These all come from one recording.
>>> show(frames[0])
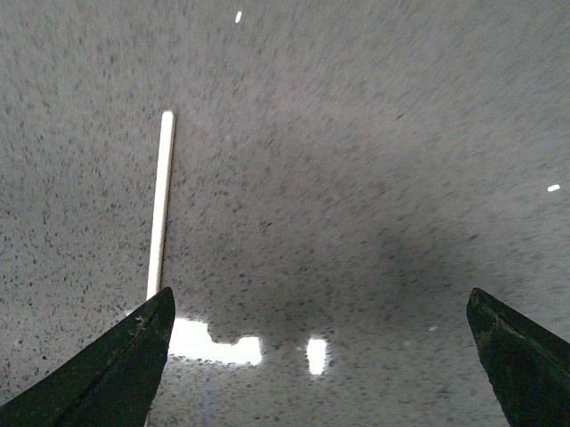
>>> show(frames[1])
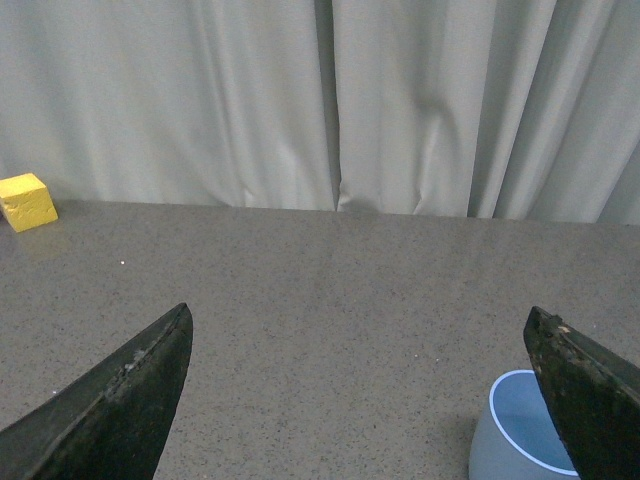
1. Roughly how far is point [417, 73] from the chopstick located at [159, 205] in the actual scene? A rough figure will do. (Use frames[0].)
7 inches
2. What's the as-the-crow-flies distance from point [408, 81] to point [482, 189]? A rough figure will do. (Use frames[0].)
3 inches
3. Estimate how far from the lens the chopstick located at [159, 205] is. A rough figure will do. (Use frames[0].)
8 inches
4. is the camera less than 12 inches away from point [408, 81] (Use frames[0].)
Yes
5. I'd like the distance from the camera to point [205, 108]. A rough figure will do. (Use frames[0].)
9 inches
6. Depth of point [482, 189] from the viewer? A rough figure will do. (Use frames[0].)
9 inches
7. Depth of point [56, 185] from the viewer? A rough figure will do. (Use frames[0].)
9 inches
